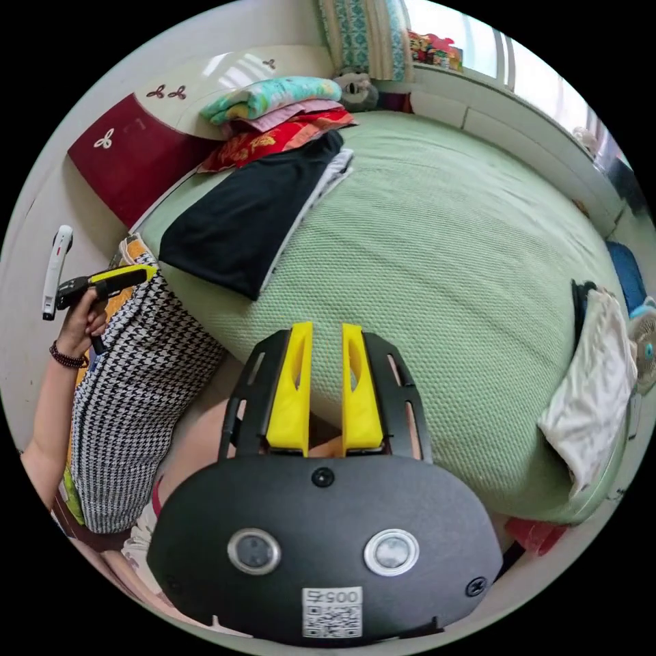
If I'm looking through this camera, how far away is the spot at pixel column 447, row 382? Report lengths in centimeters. ~25.0 cm.
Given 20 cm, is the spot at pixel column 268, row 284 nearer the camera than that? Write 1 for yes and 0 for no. 0
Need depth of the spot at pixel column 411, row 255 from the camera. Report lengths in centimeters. ~32.9 cm.
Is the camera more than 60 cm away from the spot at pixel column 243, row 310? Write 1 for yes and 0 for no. 0
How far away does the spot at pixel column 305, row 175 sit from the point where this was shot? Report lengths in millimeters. ~346 mm.
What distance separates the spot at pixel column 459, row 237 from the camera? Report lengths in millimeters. ~332 mm.
